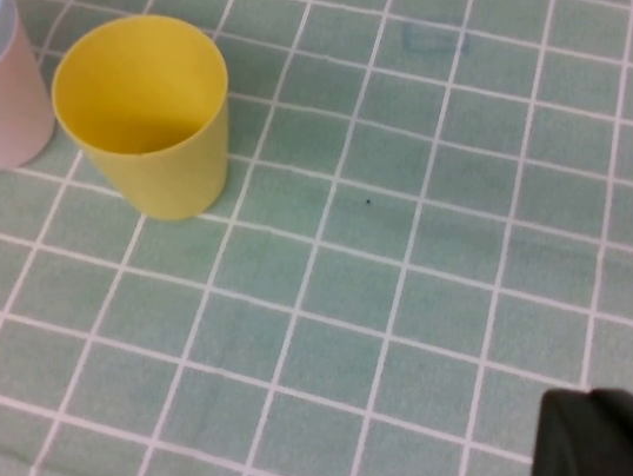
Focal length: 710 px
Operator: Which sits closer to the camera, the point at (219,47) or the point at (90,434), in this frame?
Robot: Of the two, the point at (219,47) and the point at (90,434), the one nearest the camera is the point at (90,434).
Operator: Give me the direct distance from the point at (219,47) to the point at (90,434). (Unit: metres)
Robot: As the crow flies, the point at (219,47) to the point at (90,434) is 0.235 m.
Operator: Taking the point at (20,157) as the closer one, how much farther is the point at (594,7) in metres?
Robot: Relative to the camera, the point at (594,7) is deeper than the point at (20,157) by 0.062 m.
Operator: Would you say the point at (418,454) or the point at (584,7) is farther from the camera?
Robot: Of the point at (418,454) and the point at (584,7), the one with the larger depth is the point at (584,7).
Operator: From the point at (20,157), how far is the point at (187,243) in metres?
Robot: The point at (20,157) and the point at (187,243) sit about 0.104 m from each other.
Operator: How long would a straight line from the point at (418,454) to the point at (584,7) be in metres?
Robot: The actual distance between the point at (418,454) and the point at (584,7) is close to 0.294 m.
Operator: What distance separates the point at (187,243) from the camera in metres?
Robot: Seen from the camera, the point at (187,243) lies at a depth of 0.380 m.
